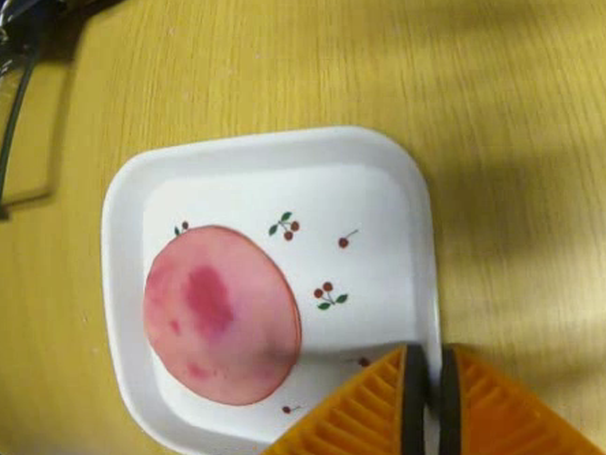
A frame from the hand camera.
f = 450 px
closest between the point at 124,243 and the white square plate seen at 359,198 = The white square plate seen at 359,198.
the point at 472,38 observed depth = 6.2 inches.
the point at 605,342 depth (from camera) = 5.4 inches.
